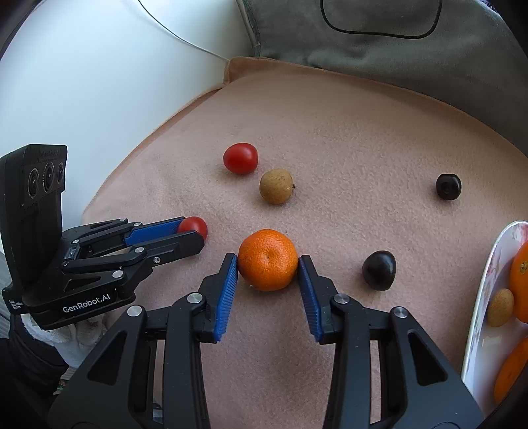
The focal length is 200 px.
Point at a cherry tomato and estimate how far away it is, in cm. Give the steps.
Pixel: (241, 157)
Endpoints: (240, 142), (240, 174)
Apparent size = 174 - 142 = 32 px
Real size ≈ 3.0 cm
Depth = focal length * real size / apparent size = 200 * 3.0 / 32 = 18.8 cm
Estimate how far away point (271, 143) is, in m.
0.210
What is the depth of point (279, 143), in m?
0.206
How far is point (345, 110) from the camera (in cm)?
21.3
